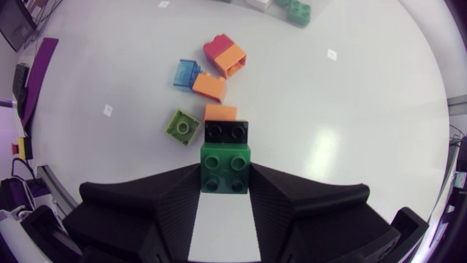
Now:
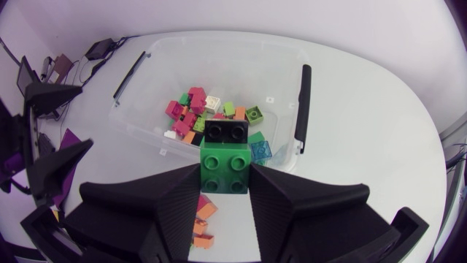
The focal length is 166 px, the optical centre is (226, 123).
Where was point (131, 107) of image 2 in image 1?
out of view
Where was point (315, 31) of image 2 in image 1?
out of view
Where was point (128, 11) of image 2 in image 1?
out of view
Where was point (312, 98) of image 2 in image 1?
out of view
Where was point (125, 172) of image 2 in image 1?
[103, 41]
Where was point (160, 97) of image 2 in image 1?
out of view
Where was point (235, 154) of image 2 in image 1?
moved
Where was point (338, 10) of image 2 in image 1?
out of view
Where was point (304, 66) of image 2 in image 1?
out of view
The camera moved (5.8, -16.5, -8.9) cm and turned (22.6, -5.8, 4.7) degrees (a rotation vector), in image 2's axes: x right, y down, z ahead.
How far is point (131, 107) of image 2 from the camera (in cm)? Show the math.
In image 1: out of view, so can't triangulate
Depth by eye ≈ 26.2 cm
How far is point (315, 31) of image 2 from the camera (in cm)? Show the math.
In image 1: out of view, so can't triangulate
Depth by eye ≈ 41.6 cm
